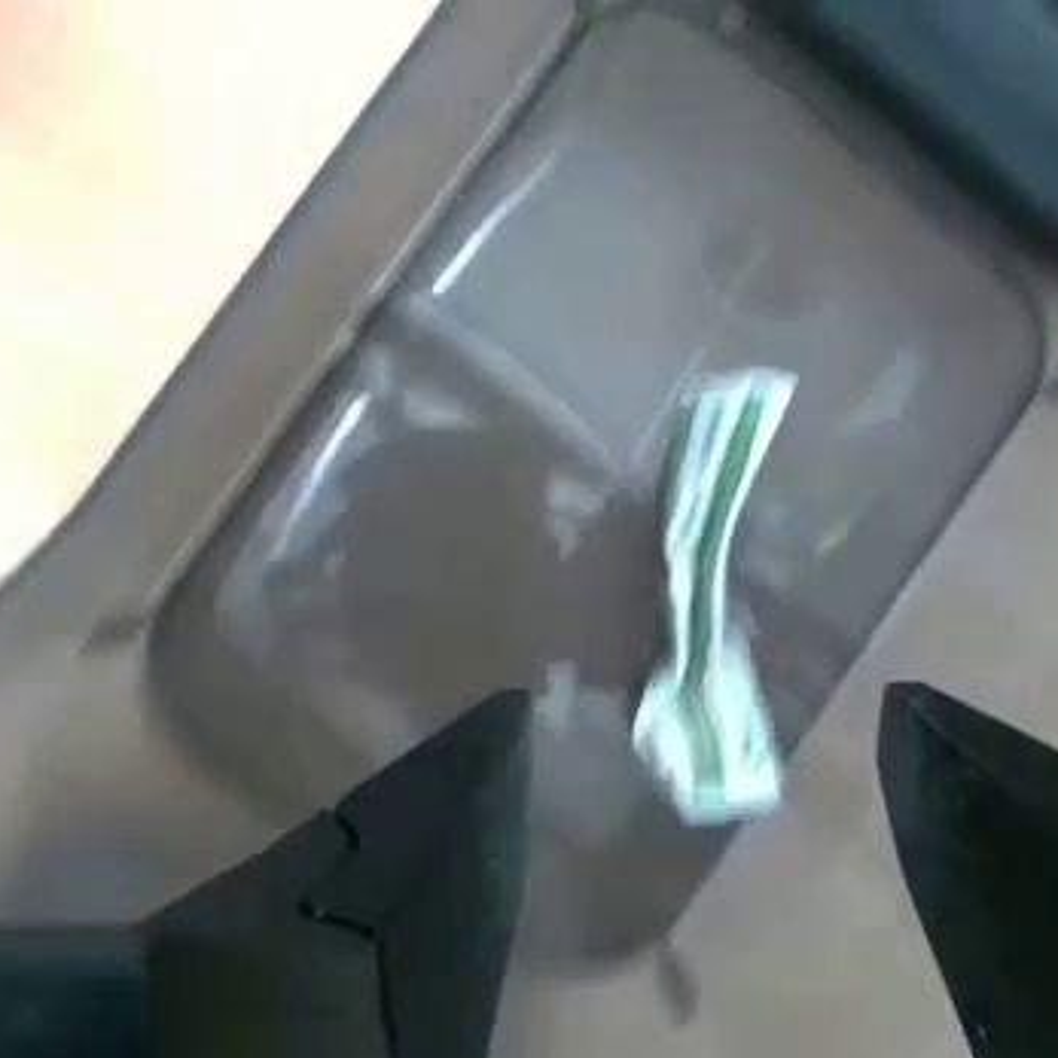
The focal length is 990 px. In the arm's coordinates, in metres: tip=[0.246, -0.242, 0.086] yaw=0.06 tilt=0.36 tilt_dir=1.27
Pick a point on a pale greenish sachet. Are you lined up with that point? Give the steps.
Pale greenish sachet: pixel (711, 599)
Spot straight below the gripper: (603, 640)
Gap right in the image ≈ 0.021 m
Gap up in the image ≈ 0.009 m
Image right, in the arm's axes = (cos(yaw), sin(yaw)) = (cos(0.06), sin(0.06)) = (0.998, 0.060)
Image up, in the arm's axes = (-sin(yaw), cos(yaw)) = (-0.060, 0.998)
Move = gap right · image right + gap up · image up = 0.021 · (0.998, 0.060) + 0.009 · (-0.060, 0.998) = (0.020, 0.010) m
New position = tip + move = (0.246, -0.242) + (0.020, 0.010) = (0.266, -0.232) m
Length of the move = √(0.020² + 0.010²) = 0.022 m
Lined up (within 0.02 m)? 0.022 ≥ 0.02, so no
